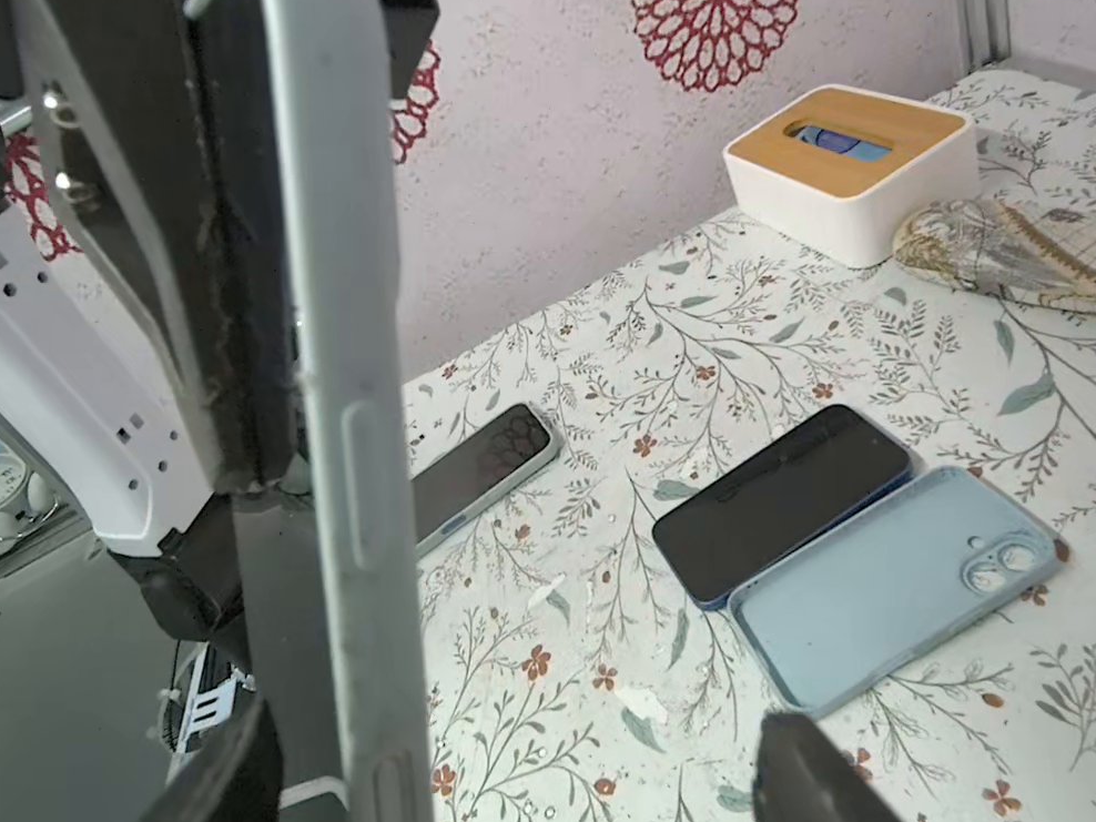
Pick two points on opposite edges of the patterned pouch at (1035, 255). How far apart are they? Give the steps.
Physical size: about 6.1 cm
Edge pixels: (1027, 305), (1044, 208)
Apparent size = sqrt((1044 - 1027)^2 + (305 - 208)^2) = 98 px
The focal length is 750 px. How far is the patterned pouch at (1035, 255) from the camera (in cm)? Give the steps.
Distance from the camera = focal length * physical size / apparent size = 750 * 6.1 / 98 = 46.7 cm
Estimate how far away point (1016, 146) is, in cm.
60.1
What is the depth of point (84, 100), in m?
0.104
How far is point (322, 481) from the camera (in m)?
0.079
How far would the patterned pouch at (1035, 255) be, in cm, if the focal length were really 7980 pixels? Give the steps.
Distance from the camera = focal length * physical size / apparent size = 7980 * 6.1 / 98 = 496.7 cm
